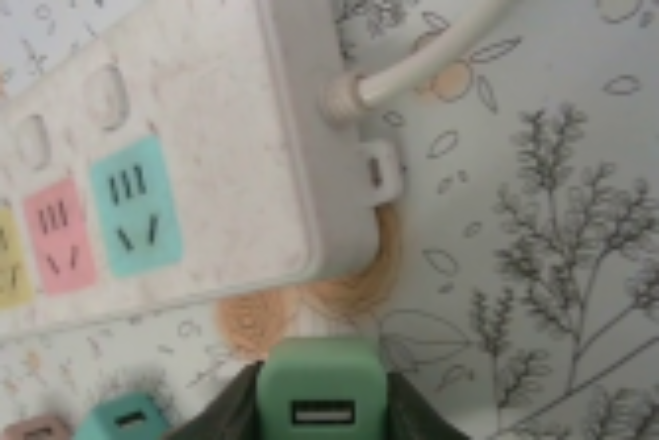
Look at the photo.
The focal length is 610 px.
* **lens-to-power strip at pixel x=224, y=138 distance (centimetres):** 14.3
